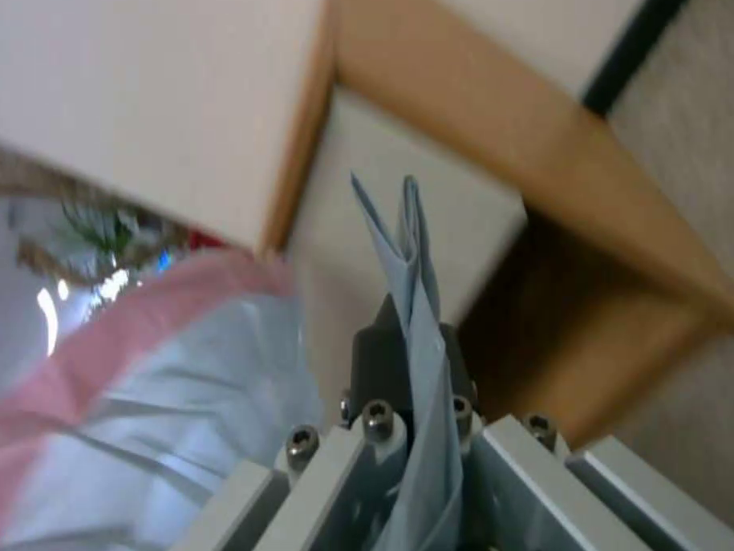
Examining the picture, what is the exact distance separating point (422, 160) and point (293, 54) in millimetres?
363

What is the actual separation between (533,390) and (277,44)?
19.66 inches

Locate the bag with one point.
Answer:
(419, 253)

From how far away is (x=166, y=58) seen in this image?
0.549 metres

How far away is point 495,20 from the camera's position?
0.537m

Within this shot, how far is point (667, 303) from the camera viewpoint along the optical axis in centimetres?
38.9

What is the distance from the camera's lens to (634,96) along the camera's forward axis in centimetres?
56.2

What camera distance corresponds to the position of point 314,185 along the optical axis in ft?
0.885

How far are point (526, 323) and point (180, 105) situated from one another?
0.565 meters

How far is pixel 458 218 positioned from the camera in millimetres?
294

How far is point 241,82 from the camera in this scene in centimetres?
57.2

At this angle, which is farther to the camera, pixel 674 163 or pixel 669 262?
pixel 674 163

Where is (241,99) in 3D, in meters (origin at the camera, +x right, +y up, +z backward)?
(-0.187, 0.197, -0.585)

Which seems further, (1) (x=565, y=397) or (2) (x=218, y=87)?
(2) (x=218, y=87)

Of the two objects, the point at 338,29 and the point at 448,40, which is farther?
the point at 448,40

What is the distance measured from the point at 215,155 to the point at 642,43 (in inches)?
25.69

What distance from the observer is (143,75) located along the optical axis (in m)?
0.561

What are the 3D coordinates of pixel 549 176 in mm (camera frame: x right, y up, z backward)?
(143, 58, -305)
